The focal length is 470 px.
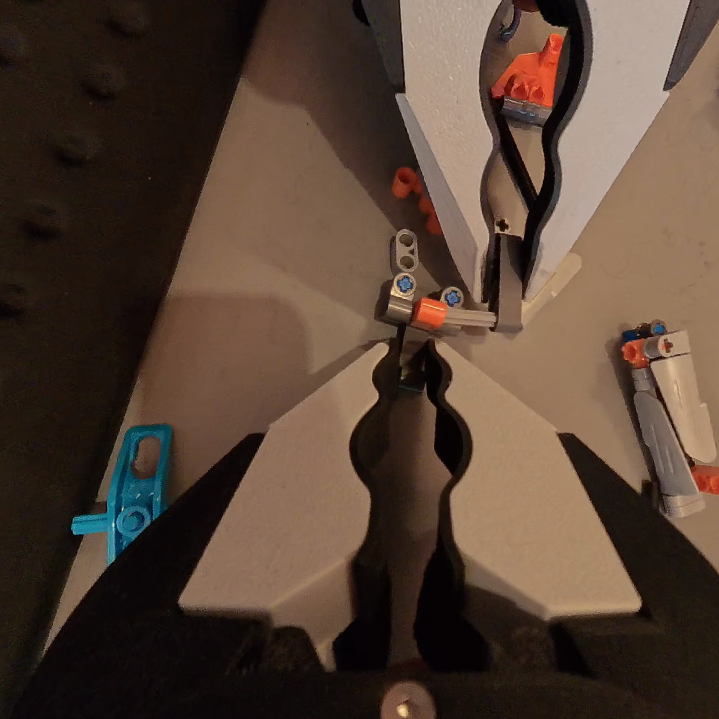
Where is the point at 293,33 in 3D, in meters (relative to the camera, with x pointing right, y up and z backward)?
(-0.022, 0.117, -0.183)

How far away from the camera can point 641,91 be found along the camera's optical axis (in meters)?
0.107

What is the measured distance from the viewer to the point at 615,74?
10.7cm

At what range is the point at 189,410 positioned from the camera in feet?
0.475

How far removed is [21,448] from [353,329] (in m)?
0.092

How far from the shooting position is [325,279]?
0.162m

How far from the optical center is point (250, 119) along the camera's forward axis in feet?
0.563

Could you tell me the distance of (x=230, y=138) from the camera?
0.553 ft

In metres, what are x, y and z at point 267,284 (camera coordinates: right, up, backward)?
(-0.028, 0.024, -0.158)

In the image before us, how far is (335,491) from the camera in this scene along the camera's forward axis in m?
0.081

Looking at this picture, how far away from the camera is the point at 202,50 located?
0.516ft

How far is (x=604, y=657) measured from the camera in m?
0.052

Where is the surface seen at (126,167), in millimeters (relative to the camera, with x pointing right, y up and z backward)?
(-62, 52, -140)
